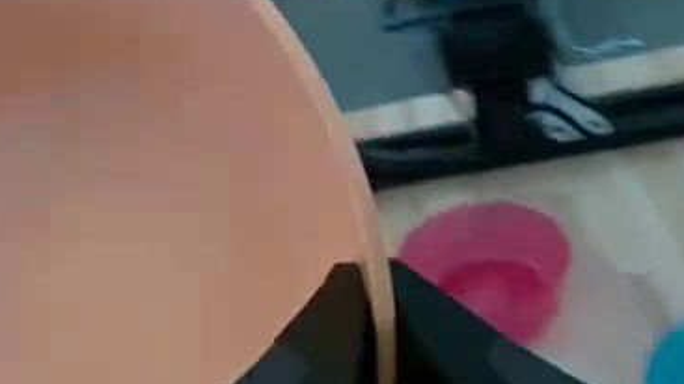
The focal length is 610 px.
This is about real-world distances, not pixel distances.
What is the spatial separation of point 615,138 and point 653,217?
0.106 meters

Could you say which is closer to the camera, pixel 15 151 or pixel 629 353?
pixel 15 151

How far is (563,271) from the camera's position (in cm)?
43.4

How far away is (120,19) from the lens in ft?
0.391

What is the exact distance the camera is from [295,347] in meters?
0.071

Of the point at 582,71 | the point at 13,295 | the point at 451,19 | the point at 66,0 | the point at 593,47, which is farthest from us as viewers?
the point at 593,47

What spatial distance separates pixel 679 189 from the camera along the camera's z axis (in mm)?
487

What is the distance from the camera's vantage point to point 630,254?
1.446 feet

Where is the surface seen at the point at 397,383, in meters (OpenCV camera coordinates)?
(0.008, 0.027, 0.086)

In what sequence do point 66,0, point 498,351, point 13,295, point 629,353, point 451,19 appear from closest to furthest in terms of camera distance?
point 498,351, point 66,0, point 13,295, point 629,353, point 451,19

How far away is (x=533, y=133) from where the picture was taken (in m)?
0.562

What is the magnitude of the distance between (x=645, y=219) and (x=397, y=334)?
0.443 metres

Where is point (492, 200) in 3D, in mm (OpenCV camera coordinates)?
(131, 7, 532)

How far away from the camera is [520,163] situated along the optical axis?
0.570 meters

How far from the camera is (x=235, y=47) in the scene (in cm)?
11.0

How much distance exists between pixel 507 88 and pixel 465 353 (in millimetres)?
507

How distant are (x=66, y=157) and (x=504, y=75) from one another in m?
0.459

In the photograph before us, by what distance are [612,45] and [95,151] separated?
2.400 metres

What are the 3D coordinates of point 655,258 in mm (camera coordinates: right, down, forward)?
(220, 47, 432)

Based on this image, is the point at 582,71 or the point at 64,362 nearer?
the point at 64,362

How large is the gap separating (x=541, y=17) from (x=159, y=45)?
45.8 cm

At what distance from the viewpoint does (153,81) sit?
12.6 cm

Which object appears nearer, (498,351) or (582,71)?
(498,351)
